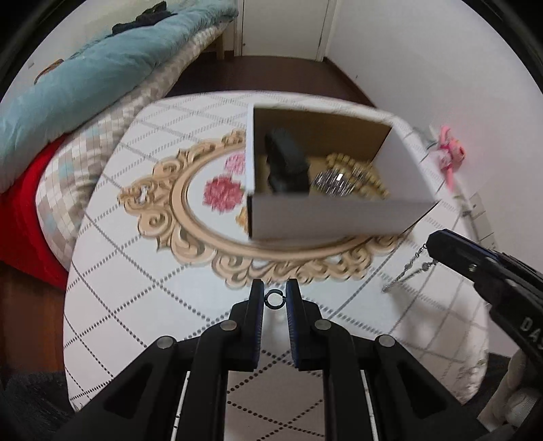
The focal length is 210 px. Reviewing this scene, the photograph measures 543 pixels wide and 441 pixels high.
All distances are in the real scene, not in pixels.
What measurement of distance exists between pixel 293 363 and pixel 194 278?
112 mm

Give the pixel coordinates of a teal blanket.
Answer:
[85, 78]

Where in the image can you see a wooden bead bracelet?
[360, 170]

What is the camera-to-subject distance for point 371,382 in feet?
0.191

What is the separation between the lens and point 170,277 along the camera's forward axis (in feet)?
0.555

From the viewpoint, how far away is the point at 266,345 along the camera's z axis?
153 millimetres

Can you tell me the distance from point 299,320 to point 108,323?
0.185 m

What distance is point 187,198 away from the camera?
20.8cm

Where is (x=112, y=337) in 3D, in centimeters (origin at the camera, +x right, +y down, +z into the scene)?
(-15.2, 10.1, 13.3)

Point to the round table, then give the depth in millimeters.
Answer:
(136, 271), 166 millimeters

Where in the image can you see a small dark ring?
(274, 300)

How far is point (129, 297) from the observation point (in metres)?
0.154

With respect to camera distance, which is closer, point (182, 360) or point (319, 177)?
point (182, 360)

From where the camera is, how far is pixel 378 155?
0.799ft

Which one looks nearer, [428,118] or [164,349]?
[164,349]

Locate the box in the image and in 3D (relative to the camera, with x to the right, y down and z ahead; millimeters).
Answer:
(326, 217), at (42, -10, 163)

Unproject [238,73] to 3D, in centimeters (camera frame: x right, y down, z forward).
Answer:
(-27.7, -124.4, 128.4)

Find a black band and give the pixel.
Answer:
(288, 166)

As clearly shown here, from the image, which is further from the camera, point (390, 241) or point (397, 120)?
point (397, 120)

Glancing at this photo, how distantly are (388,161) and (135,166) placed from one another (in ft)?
1.079

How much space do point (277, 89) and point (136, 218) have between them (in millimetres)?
1380

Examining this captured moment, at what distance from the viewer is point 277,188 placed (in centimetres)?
21.2

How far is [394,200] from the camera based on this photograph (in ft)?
0.478
